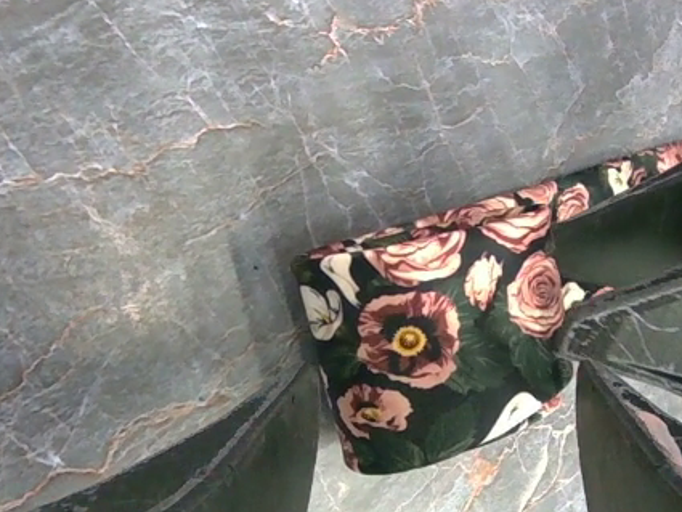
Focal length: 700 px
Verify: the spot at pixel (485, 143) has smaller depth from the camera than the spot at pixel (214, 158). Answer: No
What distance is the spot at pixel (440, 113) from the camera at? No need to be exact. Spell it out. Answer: Twenty-one centimetres
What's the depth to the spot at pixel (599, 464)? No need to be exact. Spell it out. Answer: Eleven centimetres
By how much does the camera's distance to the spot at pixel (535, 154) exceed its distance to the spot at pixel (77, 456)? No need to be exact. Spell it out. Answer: Eight centimetres
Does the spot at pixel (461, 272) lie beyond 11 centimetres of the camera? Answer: Yes
